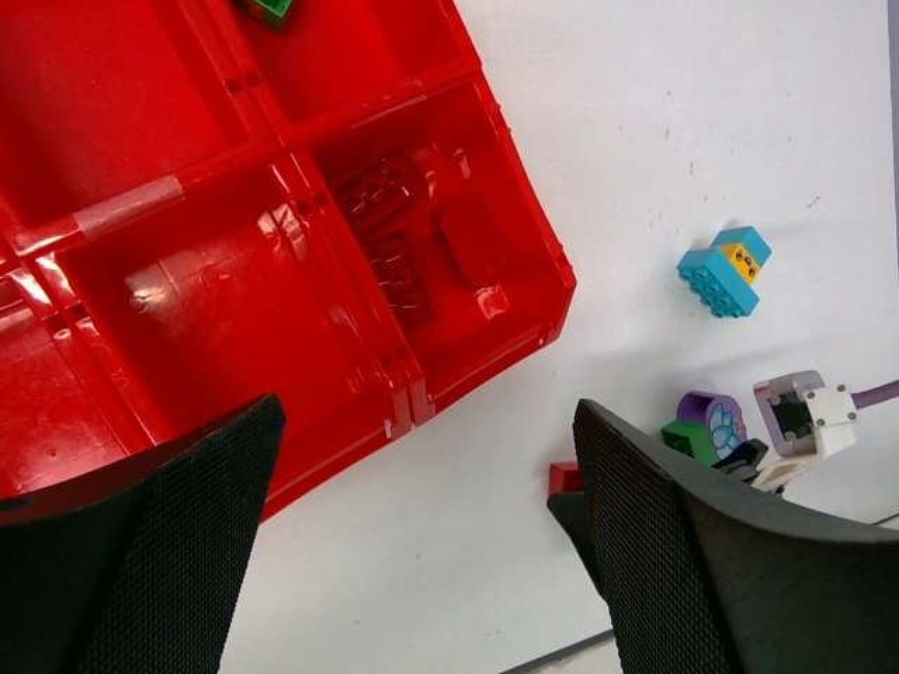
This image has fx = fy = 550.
Left/right direction to push the red tray at (x=247, y=209) to the green lego at (x=684, y=435): right.
Looking at the image, the green lego at (x=684, y=435) is positioned relative to the red tray at (x=247, y=209) in this vertical direction: down.
